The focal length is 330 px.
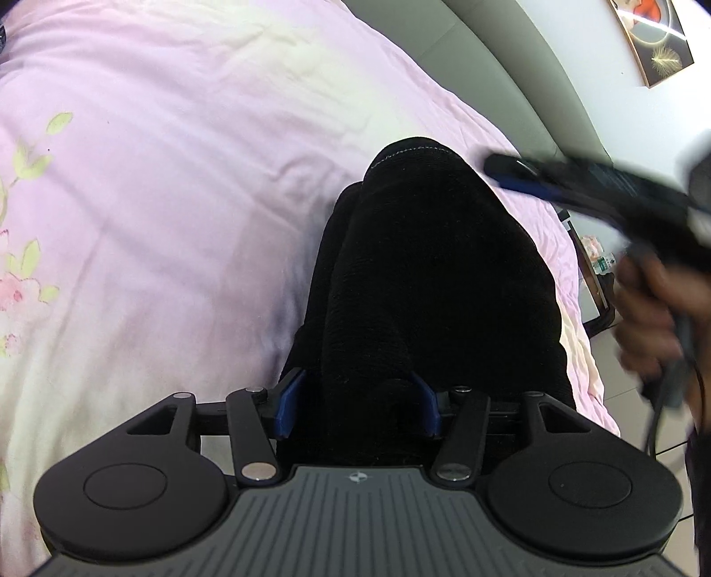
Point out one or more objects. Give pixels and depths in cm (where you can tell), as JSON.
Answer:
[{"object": "pink duvet", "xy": [156, 187], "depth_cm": 15.5}, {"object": "black pants", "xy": [427, 284]}]

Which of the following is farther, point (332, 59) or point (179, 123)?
point (332, 59)

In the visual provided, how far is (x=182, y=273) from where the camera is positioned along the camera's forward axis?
0.15 m

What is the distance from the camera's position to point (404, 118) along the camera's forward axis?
0.47 meters

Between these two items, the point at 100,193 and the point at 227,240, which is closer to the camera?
the point at 100,193

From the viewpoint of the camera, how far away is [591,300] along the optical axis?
55.21 inches

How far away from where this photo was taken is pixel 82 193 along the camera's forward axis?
0.398ft

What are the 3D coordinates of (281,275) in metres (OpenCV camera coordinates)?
(-0.046, -0.013, 0.201)

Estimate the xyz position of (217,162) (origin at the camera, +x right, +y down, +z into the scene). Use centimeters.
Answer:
(-9.2, -8.9, 19.2)

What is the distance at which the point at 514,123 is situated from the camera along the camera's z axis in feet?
3.18

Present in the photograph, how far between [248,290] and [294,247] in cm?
5.1

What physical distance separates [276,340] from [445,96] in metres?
0.73

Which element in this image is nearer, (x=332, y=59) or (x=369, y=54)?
(x=332, y=59)

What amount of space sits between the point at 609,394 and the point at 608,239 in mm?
934

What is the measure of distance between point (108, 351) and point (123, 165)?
106mm

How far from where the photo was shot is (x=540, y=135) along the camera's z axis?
100.8 centimetres

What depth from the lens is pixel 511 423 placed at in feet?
0.28

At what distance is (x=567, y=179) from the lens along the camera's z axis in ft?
0.45
